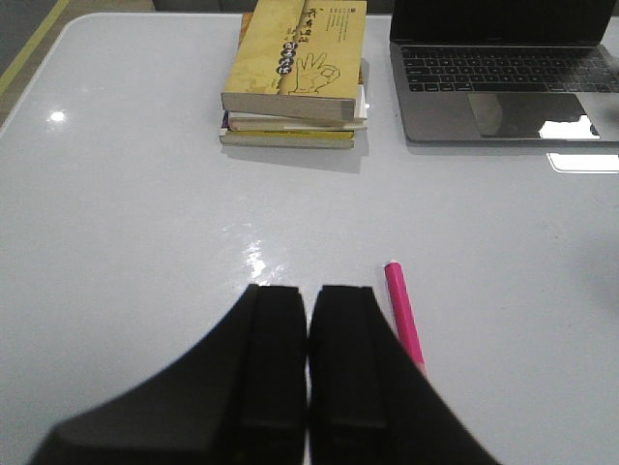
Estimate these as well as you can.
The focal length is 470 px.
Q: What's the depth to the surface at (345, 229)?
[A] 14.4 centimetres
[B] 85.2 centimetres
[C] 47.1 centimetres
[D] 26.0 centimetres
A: C
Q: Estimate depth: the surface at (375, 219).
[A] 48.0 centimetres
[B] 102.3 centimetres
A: A
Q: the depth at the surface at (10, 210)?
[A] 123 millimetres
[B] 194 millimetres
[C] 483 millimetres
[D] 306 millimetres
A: C
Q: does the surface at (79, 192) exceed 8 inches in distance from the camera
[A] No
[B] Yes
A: B
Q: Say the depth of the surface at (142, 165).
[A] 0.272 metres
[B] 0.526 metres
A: B
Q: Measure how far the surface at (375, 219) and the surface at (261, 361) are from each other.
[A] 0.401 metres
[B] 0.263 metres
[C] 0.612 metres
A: A
